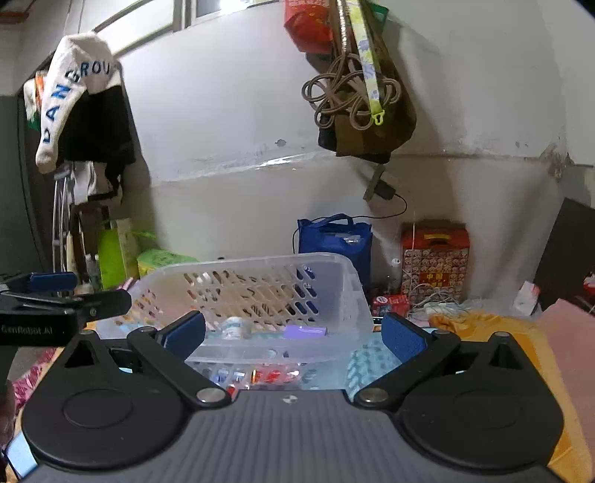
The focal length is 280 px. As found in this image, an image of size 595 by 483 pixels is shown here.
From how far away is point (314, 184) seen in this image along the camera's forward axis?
966 mm

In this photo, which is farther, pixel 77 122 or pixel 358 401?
pixel 77 122

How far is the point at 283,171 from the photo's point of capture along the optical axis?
0.969m

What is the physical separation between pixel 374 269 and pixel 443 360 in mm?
991

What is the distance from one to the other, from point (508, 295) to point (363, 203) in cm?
77.7

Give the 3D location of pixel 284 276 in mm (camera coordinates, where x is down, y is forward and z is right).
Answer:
(35, 375, -17)

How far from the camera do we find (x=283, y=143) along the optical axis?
93.9cm

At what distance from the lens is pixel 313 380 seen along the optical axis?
23.3 cm

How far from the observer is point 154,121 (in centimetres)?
99.3

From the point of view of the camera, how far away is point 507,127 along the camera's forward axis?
2.366 feet

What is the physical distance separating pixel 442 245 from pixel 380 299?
11.93 inches

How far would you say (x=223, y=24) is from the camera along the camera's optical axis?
2.608 ft

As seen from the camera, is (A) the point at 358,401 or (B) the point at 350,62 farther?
(B) the point at 350,62

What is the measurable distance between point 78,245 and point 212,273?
4.712 feet

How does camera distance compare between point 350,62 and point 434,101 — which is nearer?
point 350,62

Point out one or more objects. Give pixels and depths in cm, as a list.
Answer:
- purple box [305,330]: 33.0 cm
- bottle [234,327]: 34.7 cm

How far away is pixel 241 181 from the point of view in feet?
3.325

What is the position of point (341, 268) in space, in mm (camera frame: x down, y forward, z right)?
(22, 343, 56)
